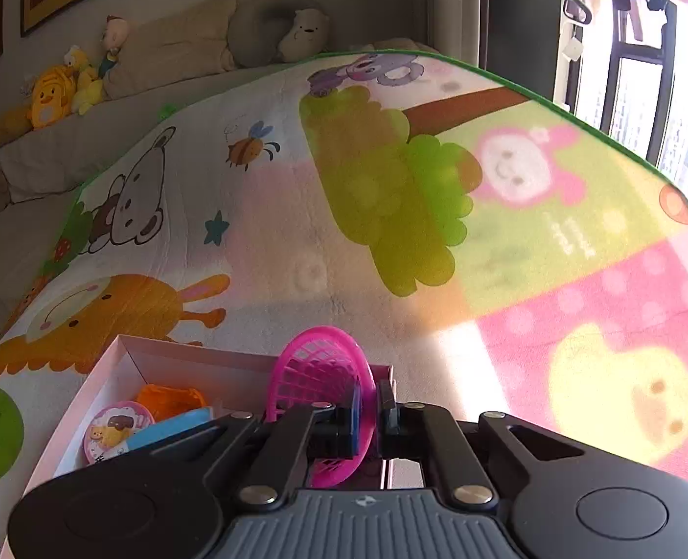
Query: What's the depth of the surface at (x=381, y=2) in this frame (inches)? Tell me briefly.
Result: The camera is 36 inches from the surface at (x=381, y=2).
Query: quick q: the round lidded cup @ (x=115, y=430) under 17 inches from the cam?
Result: Yep
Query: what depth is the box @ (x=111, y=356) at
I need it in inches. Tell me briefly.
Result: That's 9 inches.
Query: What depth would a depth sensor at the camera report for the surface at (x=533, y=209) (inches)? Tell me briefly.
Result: About 12 inches from the camera.
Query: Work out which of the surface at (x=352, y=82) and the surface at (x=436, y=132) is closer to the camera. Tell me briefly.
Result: The surface at (x=436, y=132) is closest.
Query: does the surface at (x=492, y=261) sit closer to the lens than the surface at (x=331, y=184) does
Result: Yep
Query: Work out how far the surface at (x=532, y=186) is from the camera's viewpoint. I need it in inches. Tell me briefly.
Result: 12 inches.
